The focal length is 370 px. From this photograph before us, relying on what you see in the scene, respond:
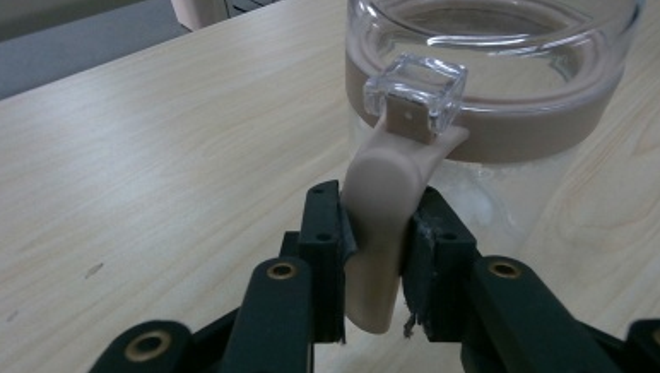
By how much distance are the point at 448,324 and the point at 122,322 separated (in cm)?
13.4

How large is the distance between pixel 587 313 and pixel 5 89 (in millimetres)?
2024

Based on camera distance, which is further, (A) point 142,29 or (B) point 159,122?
(A) point 142,29

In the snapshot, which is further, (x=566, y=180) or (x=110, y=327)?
(x=566, y=180)

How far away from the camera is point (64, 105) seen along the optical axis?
0.27m

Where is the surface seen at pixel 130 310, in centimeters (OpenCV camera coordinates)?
(-8.2, 5.1, 15.4)

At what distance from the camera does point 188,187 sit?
0.20 meters

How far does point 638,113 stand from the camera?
0.23 metres

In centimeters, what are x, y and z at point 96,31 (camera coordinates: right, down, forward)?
(-117.9, -78.3, 189.2)

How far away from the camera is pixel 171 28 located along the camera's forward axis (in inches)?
74.74

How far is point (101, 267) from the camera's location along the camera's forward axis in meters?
0.17

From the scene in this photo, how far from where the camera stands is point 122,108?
26.1 cm

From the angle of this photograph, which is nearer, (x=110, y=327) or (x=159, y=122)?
(x=110, y=327)

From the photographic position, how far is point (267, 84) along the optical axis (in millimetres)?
274

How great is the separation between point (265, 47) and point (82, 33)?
2.06m

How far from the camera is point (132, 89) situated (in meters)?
0.28

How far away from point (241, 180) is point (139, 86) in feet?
0.47
